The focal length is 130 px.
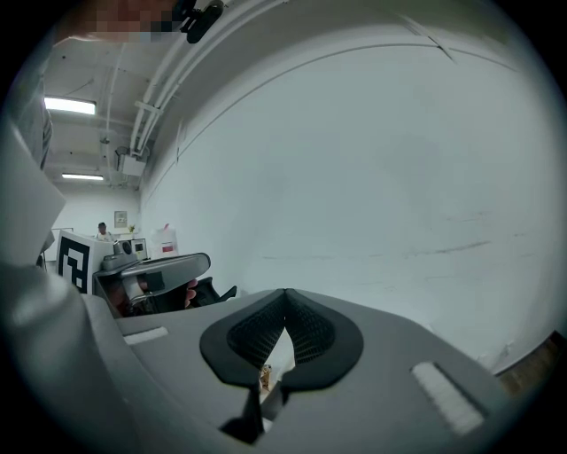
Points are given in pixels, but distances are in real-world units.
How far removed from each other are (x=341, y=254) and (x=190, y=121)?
83.29 inches

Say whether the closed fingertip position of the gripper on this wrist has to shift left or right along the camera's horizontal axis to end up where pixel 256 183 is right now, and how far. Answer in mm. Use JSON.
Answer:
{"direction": "left", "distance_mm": 138}

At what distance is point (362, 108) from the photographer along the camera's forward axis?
41.2 centimetres

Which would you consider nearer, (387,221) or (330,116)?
(387,221)

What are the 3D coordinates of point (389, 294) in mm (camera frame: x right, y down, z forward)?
(393, 266, 388)

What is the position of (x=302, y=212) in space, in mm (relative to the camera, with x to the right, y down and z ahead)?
(78, -48, 559)

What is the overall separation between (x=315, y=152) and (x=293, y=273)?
54.3cm

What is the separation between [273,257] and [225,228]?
386mm

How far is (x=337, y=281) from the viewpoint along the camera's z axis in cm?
48.7

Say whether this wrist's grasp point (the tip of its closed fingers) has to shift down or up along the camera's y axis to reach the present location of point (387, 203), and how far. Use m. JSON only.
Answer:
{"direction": "up", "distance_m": 0.125}

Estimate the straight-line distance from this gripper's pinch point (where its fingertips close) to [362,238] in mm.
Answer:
449

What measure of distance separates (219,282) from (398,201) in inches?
43.72

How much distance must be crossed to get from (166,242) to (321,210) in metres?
1.611

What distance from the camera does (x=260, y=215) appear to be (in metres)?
0.667

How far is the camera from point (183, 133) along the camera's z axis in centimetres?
131.1

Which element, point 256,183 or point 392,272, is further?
point 256,183

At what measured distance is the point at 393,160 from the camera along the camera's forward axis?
380mm

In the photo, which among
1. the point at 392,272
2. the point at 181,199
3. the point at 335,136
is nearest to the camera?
the point at 392,272

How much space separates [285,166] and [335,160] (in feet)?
0.737

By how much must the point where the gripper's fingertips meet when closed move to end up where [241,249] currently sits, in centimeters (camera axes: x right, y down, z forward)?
(-23.7, 9.5, 62.9)

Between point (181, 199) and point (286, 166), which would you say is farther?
point (181, 199)

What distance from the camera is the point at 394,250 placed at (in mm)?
389

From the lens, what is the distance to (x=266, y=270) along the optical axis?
654 mm

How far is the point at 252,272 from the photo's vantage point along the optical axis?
2.304 feet

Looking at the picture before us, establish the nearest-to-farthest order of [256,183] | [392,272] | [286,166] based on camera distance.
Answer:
[392,272]
[286,166]
[256,183]

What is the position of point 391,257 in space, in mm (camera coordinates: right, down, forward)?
(381, 121, 394)

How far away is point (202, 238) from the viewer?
0.955 meters
